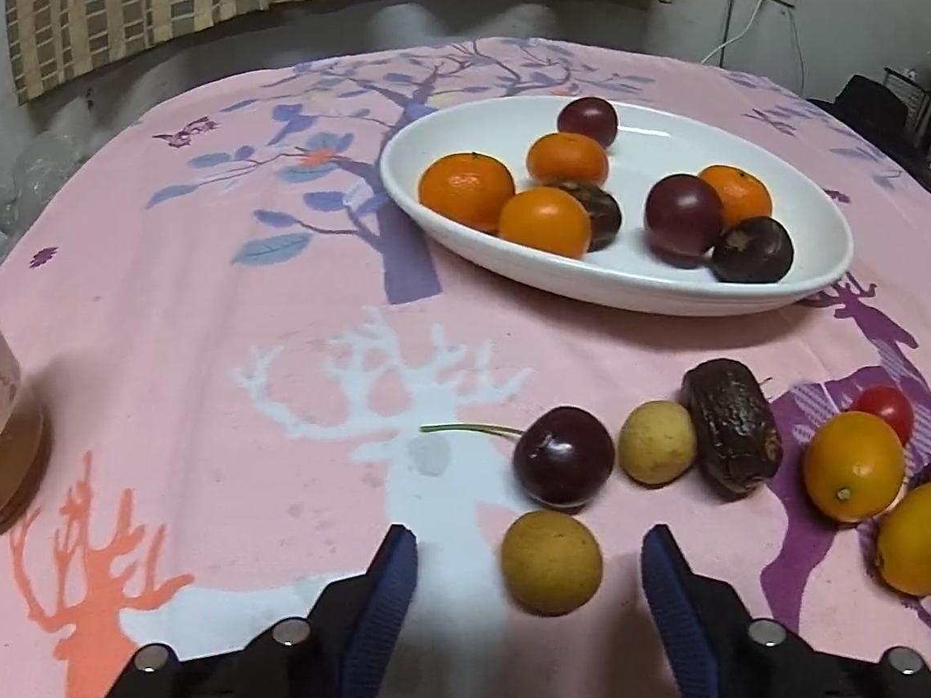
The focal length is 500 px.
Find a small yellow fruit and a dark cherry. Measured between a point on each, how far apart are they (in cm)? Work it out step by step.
Small yellow fruit: at (549, 558), depth ≈ 11.5 cm
Dark cherry: at (563, 460), depth ≈ 13.4 cm
Offset in the image plane ≈ 2.2 cm
Depth offset = 13.4 - 11.5 = 1.9 cm
Distance = sqrt(offset in the image plane^2 + depth offset^2) = sqrt(2.2^2 + 1.9^2) = 2.9 cm
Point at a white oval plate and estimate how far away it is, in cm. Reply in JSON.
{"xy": [653, 146], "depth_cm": 31.2}
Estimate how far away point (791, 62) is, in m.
0.943
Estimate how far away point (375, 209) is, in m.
0.242
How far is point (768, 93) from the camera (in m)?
0.535
